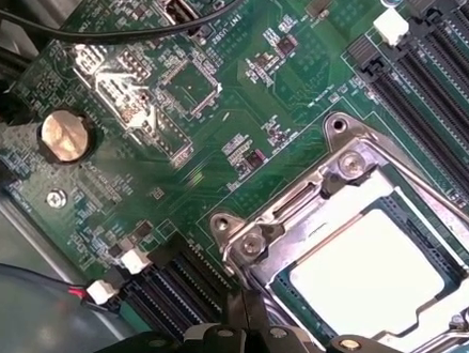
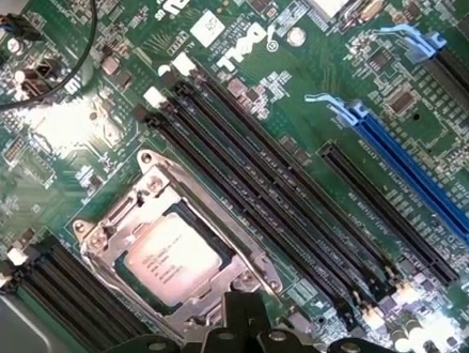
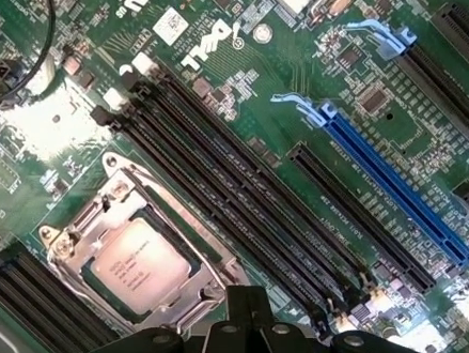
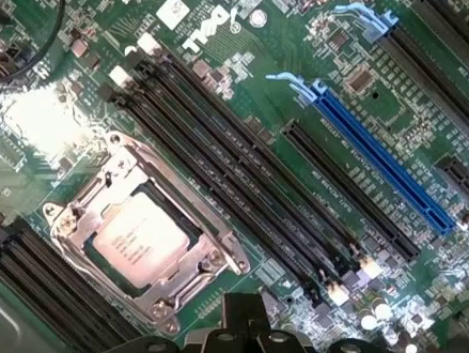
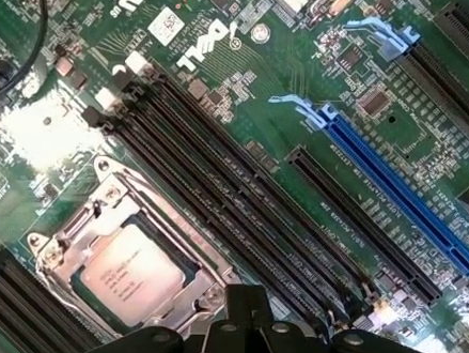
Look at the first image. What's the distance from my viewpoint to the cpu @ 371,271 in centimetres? ~15.0cm
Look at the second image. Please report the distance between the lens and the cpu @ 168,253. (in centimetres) ~21.7cm
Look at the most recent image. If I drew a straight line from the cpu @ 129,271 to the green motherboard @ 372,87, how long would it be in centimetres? ~13.8cm
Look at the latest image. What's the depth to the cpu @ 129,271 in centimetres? ~19.8cm
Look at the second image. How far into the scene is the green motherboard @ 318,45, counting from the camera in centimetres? ~19.7cm
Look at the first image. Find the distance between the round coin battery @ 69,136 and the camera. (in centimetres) ~15.9cm
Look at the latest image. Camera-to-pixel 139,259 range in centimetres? ~19.7cm
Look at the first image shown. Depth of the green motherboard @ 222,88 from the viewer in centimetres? ~15.3cm
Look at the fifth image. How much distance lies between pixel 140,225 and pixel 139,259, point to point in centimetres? ~1.6cm
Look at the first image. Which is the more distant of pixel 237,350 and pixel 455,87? pixel 455,87
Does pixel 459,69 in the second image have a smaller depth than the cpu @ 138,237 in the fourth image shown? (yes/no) yes
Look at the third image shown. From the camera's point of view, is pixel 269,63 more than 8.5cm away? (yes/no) yes
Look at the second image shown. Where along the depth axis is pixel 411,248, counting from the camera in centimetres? ~20.1cm
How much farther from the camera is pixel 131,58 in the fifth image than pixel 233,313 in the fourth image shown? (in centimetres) 4.0cm
